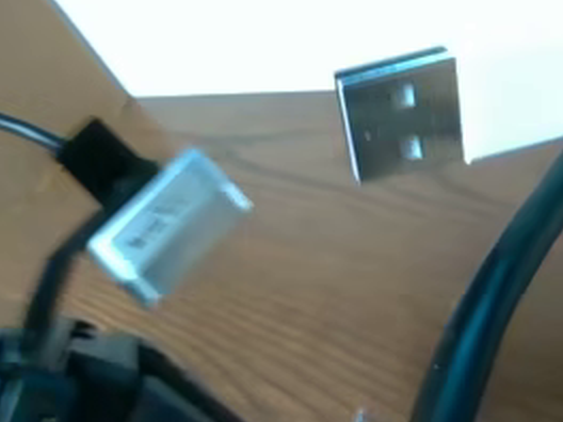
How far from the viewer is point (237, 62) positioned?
0.844m

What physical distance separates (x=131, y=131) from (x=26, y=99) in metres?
0.144

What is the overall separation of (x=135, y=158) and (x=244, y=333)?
367mm

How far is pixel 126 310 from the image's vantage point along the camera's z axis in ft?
2.175

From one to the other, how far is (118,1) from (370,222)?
50.1 centimetres

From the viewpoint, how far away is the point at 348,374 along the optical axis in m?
0.467

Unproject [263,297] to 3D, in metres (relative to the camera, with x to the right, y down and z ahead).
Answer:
(-0.014, 0.072, 0.574)

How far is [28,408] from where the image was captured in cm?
16.3

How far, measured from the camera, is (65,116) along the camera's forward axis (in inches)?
39.59

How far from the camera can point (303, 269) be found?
0.573 meters

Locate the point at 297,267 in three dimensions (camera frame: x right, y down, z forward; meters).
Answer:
(0.014, 0.048, 0.578)

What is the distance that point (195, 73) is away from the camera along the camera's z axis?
0.918 metres

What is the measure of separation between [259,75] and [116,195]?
2.147 feet

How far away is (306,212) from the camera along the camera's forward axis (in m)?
0.629

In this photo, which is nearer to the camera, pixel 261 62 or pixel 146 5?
pixel 261 62

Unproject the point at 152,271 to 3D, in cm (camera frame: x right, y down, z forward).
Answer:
(-3.5, 1.7, 19.4)

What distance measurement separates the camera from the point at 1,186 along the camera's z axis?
0.959 metres

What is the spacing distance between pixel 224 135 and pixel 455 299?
16.86 inches

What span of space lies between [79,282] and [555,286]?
505mm
